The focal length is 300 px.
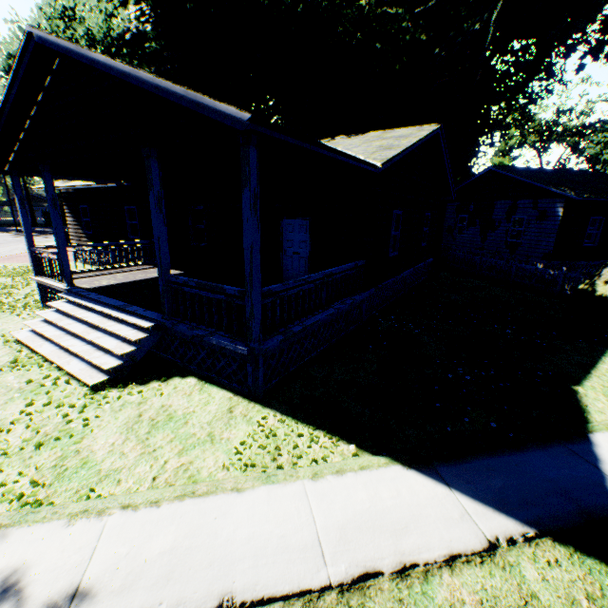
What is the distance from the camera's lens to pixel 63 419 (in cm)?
506

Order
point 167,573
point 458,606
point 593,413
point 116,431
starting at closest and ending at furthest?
1. point 458,606
2. point 167,573
3. point 116,431
4. point 593,413

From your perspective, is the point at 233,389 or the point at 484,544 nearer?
the point at 484,544

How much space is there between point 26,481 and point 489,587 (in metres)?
5.40

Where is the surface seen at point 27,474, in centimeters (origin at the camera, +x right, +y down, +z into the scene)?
(-361, 222, 396)

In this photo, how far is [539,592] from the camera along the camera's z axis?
9.10ft

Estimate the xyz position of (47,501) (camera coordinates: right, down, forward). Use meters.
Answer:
(-3.07, 2.36, 3.64)

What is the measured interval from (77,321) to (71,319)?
0.27 metres

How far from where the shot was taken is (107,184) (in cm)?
1361

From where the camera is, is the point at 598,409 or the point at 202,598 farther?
the point at 598,409

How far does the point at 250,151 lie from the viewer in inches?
176

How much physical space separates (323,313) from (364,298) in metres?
2.56

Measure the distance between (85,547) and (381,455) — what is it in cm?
358

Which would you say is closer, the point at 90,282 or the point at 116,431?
the point at 116,431

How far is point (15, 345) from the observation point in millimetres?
7730

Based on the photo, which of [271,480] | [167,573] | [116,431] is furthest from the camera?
[116,431]

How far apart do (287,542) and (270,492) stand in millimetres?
635

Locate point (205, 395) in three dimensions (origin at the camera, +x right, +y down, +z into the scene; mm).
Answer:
(-1875, 1748, 5797)

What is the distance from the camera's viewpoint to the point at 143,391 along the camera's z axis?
231 inches

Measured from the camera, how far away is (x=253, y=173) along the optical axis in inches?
181

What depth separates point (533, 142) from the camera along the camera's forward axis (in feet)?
170

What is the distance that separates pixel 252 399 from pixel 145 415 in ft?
5.93

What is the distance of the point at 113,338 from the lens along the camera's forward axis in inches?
269
